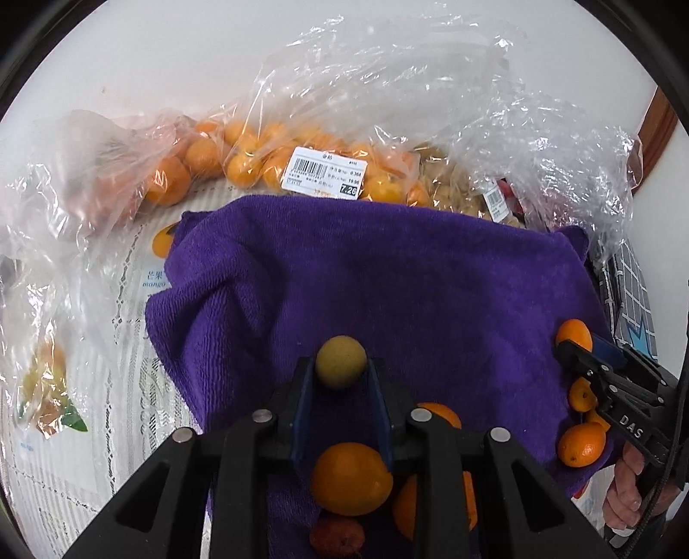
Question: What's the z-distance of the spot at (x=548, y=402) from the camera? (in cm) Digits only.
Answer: 14.2

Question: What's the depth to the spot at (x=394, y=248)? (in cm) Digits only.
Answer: 16.9

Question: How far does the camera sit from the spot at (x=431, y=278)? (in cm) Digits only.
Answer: 17.5

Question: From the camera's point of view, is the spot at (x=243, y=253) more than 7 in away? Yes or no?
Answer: no

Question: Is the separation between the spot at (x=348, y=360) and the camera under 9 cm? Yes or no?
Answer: no

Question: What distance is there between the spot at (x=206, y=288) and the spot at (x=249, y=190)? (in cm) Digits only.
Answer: 11.7

